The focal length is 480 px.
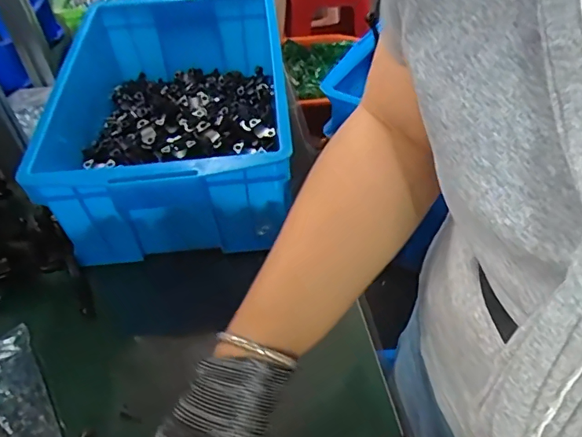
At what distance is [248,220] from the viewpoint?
595 mm

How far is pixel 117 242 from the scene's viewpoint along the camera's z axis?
1.956ft

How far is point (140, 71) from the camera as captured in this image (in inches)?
32.26

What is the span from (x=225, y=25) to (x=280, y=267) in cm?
60.4

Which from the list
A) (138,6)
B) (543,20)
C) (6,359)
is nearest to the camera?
(543,20)

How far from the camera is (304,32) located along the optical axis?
76.82 inches

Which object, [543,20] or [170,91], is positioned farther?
[170,91]

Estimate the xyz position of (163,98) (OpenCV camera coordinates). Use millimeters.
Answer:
(-204, -192, 769)

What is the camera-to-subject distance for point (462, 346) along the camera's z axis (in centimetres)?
29.6

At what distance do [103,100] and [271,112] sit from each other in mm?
276

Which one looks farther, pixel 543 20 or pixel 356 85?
pixel 356 85

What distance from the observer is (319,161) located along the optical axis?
1.251ft

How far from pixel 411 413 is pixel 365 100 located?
0.998ft

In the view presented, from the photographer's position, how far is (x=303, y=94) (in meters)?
1.665

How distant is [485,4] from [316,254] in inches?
8.81

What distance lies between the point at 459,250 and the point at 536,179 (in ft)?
0.526

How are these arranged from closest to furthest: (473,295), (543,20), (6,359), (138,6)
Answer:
(543,20)
(473,295)
(6,359)
(138,6)

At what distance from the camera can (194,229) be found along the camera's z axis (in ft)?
1.952

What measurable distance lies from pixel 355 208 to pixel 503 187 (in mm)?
194

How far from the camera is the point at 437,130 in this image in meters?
0.196

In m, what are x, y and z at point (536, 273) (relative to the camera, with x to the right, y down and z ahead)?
(0.091, 0.021, 0.180)

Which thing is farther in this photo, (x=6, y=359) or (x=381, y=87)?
(x=6, y=359)

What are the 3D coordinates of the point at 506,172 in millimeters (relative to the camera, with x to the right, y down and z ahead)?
(77, -16, 173)
